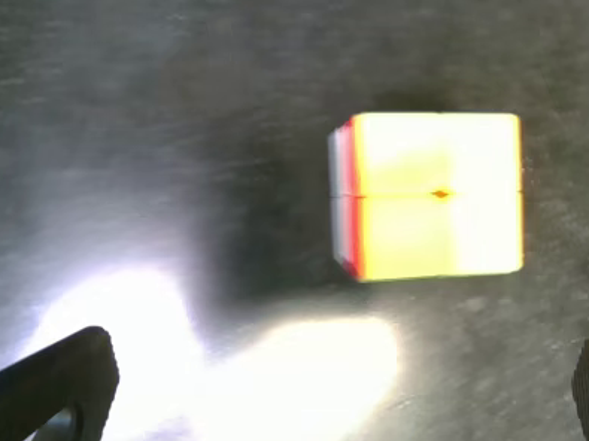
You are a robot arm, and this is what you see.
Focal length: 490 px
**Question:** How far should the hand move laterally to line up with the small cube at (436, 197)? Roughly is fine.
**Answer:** 26 mm right.

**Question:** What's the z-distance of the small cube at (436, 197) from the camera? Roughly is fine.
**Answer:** Around 152 mm.

